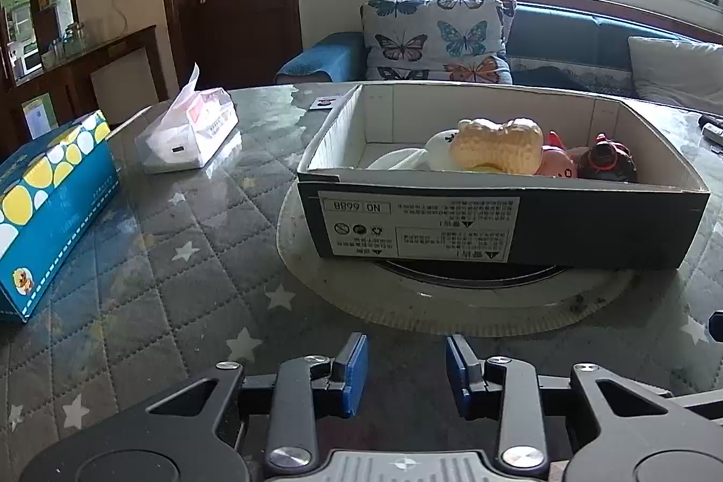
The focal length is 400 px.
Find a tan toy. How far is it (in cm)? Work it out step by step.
Pixel: (483, 144)
Opposite edges: (449, 146), (542, 146)
Size in pixels = 542 − 449 = 93 px
Real size ≈ 6.8 cm
Distance from the camera = focal length × real size / size in pixels = 400 × 6.8 / 93 = 29.2 cm
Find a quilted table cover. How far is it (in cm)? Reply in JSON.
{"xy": [178, 282], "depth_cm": 26.6}
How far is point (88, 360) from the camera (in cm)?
20.4
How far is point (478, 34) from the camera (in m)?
1.499
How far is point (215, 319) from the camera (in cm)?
24.0
